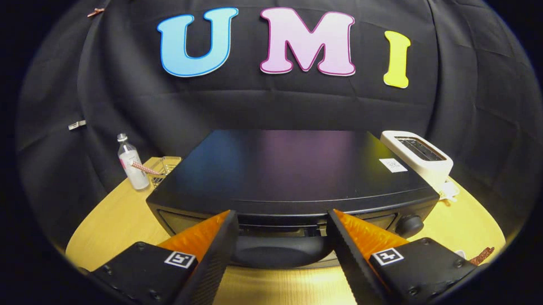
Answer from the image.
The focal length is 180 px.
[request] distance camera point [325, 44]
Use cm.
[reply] Point [325, 44] sits about 53.4 cm away.
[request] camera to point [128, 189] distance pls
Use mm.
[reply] 427 mm.
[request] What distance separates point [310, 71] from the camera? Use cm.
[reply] Approximately 58.0 cm.
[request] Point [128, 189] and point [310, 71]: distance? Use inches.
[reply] They're about 29.9 in apart.
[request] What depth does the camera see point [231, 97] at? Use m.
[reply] Close to 0.606 m.
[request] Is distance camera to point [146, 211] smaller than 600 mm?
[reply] Yes.
